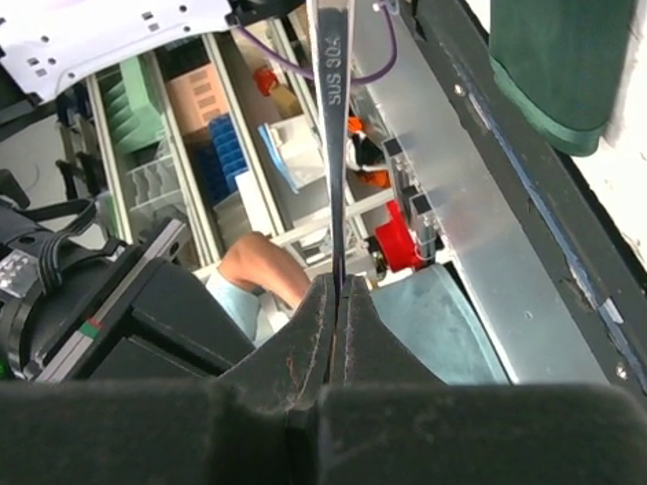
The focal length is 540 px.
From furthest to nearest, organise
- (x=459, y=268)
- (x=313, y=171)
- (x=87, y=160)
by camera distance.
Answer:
1. (x=87, y=160)
2. (x=313, y=171)
3. (x=459, y=268)

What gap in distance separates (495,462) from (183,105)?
269.5 centimetres

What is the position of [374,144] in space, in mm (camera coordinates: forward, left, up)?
(2258, -217, 413)

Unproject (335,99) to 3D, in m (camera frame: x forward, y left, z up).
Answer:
(0.105, -0.003, 0.028)

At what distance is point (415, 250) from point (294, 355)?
104.0cm

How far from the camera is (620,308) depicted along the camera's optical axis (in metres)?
0.32

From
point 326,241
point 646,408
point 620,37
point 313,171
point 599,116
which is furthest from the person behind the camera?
point 313,171

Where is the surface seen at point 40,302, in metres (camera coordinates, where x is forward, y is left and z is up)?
(0.215, 0.108, -0.023)

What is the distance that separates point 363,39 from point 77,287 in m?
0.70

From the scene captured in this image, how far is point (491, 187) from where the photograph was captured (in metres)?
0.47

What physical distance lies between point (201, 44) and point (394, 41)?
7.900 ft

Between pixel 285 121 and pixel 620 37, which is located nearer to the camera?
pixel 620 37

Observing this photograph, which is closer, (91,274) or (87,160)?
(91,274)

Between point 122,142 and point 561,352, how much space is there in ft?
8.17

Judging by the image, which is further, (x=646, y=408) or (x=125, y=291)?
(x=646, y=408)

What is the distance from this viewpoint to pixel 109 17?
453mm

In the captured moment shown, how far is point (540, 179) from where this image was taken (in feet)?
1.16

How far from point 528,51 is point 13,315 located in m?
0.24

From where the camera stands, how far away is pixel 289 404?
0.07m

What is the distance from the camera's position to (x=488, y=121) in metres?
0.40

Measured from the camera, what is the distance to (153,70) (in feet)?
8.50

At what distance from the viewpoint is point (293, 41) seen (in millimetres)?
2554

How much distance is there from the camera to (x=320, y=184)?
2.58 metres
